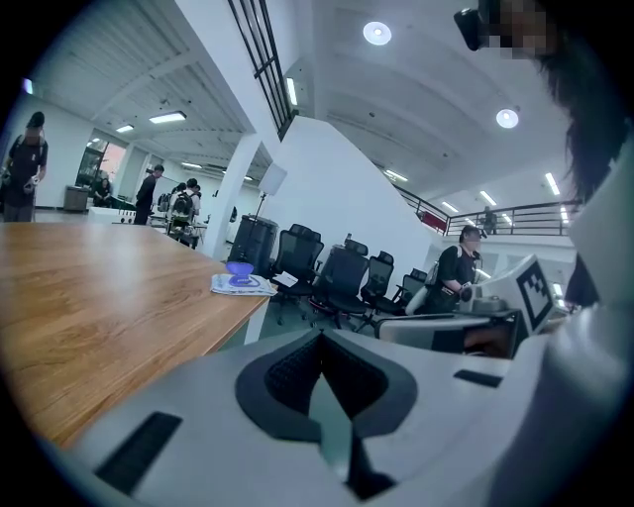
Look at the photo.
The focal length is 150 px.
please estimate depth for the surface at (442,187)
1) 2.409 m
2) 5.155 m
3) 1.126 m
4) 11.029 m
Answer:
2) 5.155 m
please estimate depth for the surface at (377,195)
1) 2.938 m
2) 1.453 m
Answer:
1) 2.938 m
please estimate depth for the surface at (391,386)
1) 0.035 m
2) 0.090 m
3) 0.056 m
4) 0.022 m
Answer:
3) 0.056 m
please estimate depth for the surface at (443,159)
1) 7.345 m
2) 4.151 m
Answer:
2) 4.151 m
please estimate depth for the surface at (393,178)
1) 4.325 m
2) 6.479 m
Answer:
2) 6.479 m
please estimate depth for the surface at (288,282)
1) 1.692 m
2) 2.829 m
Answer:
1) 1.692 m
